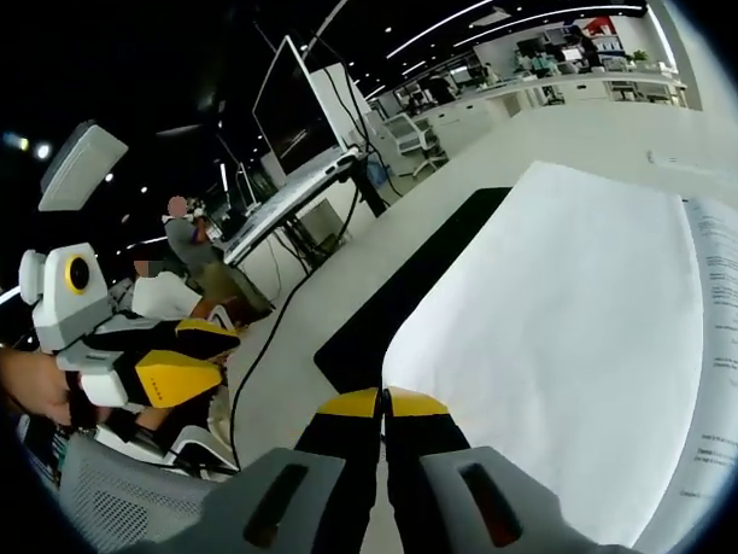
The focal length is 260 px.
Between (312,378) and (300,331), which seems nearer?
(312,378)

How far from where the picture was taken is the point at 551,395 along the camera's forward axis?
98 mm

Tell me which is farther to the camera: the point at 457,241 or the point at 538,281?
the point at 457,241

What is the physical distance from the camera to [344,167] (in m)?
0.37

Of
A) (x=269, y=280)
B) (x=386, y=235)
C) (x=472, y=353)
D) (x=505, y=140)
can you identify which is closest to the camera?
(x=472, y=353)

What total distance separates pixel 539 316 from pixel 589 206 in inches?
5.49

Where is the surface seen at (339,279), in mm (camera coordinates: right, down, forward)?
(-42, 3, 357)

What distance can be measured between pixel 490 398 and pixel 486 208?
24.2 cm

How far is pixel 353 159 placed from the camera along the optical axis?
0.36 meters

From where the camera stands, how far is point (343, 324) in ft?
0.88

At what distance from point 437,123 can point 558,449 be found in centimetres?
289.2

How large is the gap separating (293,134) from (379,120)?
3.30m

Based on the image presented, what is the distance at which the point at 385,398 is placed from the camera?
4.17 inches

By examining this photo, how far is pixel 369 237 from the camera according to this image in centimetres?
41.9

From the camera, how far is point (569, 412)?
0.273 feet

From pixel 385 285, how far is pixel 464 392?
16.0cm

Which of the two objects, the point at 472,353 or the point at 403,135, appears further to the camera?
the point at 403,135

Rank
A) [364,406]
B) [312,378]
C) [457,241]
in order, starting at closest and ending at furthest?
[364,406]
[312,378]
[457,241]

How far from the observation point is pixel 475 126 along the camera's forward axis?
1.97m

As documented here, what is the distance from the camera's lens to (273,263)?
159.6 centimetres

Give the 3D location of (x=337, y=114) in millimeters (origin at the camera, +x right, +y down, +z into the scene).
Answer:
(-542, -2648, 3512)

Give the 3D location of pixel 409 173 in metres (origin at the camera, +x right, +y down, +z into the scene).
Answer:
(0.528, -1.380, 3.156)

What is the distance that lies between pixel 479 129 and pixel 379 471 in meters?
2.62
